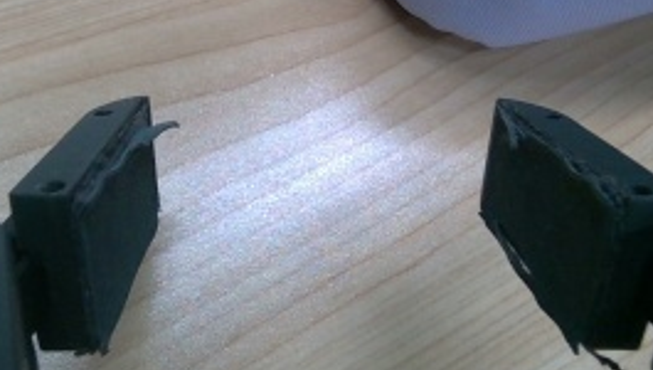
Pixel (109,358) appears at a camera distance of 10.1 cm.
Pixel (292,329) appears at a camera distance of 11.3 cm.
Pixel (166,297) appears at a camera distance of 10.9 cm.
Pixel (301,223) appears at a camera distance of 12.3 cm.
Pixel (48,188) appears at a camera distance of 6.0 cm.
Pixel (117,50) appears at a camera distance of 12.8 cm.
